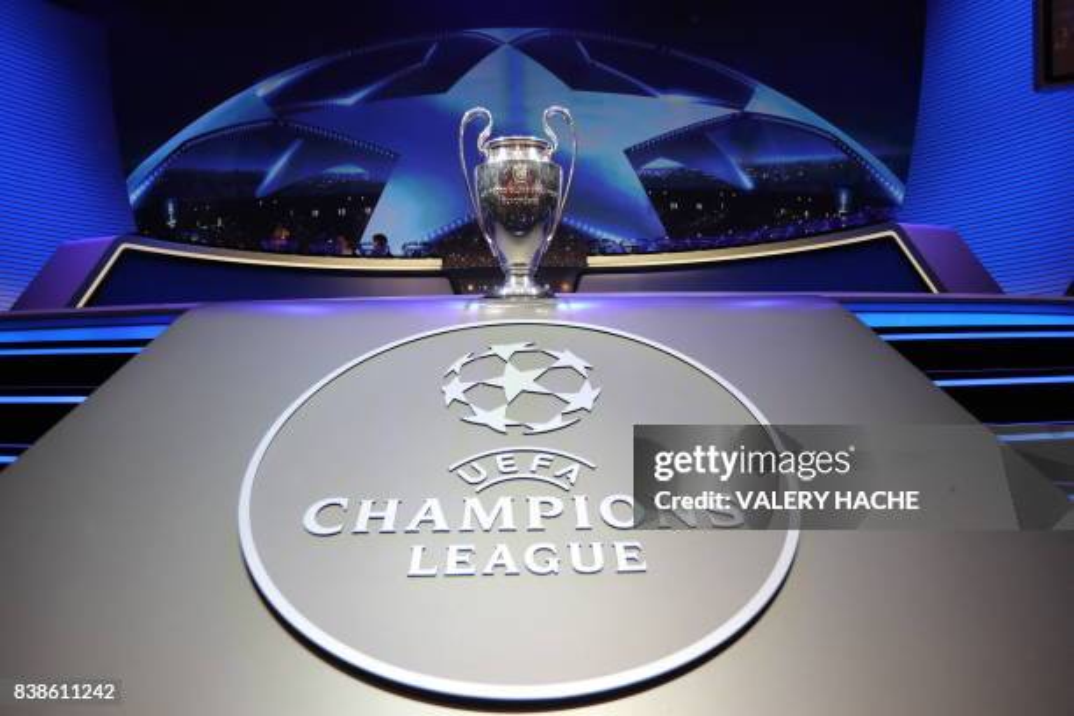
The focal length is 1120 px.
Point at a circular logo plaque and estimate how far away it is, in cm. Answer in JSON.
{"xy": [497, 516], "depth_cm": 296.1}
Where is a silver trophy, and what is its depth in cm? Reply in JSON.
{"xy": [518, 197], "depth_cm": 411.0}
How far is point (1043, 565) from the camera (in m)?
2.918
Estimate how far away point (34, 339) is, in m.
3.564
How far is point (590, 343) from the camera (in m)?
3.442
